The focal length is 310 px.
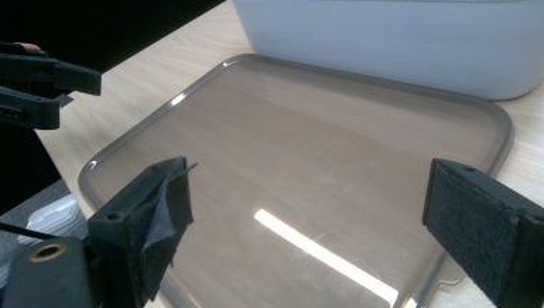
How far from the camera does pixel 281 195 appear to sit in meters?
0.221

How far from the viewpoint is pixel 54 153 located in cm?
35.9

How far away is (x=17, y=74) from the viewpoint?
0.907 ft

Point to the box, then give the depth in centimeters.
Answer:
[416,31], 22.6 centimeters

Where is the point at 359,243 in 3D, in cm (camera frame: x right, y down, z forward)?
(5.2, 5.3, 18.0)

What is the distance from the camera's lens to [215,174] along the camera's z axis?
0.840ft

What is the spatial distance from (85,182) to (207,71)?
0.622 ft

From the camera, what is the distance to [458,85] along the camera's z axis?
0.762 feet

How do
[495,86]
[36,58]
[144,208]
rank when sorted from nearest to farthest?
[144,208]
[495,86]
[36,58]

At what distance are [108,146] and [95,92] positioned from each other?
57 millimetres

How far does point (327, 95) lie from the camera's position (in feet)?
0.938

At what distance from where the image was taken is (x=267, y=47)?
0.361 meters

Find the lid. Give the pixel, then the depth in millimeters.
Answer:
[318,158], 235 millimeters

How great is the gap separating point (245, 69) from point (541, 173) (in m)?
0.290

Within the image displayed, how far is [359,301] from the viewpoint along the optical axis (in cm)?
15.9

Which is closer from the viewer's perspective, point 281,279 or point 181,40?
point 281,279

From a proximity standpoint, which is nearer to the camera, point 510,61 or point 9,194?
point 510,61

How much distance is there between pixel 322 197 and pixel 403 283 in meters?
0.073

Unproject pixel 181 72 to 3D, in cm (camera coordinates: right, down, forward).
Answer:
(-12.0, -10.8, 41.1)
